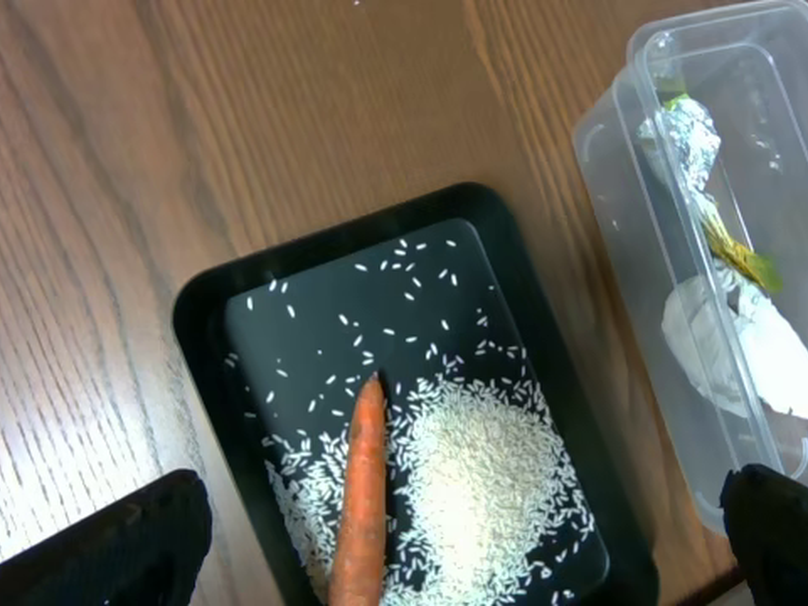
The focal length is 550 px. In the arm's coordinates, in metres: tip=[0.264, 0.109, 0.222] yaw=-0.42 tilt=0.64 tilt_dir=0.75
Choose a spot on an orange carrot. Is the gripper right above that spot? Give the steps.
Orange carrot: pixel (361, 549)
Spot straight below the gripper: (349, 408)
Error right in the image ≈ 0.007 m
Error up in the image ≈ -0.074 m
Image right, in the arm's axes = (cos(yaw), sin(yaw)) = (cos(-0.42), sin(-0.42)) = (0.913, -0.408)
Image up, in the arm's axes = (-sin(yaw), cos(yaw)) = (0.408, 0.913)
Move = error right · image right + error up · image up = 0.007 · (0.913, -0.408) + (-0.074) · (0.408, 0.913) = (-0.024, -0.070) m
New position = tip + move = (0.264, 0.109) + (-0.024, -0.070) = (0.240, 0.039) m
Distance to move = √((-0.024)² + (-0.070)²) = 0.074 m
Lined up (within 0.02 m)? 0.074 ≥ 0.02, so no
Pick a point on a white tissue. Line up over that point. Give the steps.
White tissue: pixel (793, 388)
Spot straight below the gripper: (349, 408)
Error right in the image ≈ 0.279 m
Error up in the image ≈ 0.013 m
Image right, in the arm's axes = (cos(yaw), sin(yaw)) = (cos(-0.42), sin(-0.42)) = (0.913, -0.408)
Image up, in the arm's axes = (-sin(yaw), cos(yaw)) = (0.408, 0.913)
Move = error right · image right + error up · image up = 0.279 · (0.913, -0.408) + 0.013 · (0.408, 0.913) = (0.260, -0.102) m
New position = tip + move = (0.264, 0.109) + (0.260, -0.102) = (0.524, 0.007) m
Distance to move = √(0.260² + (-0.102)²) = 0.279 m
Lined up before the move (within 0.02 m)? 0.279 ≥ 0.02, so no
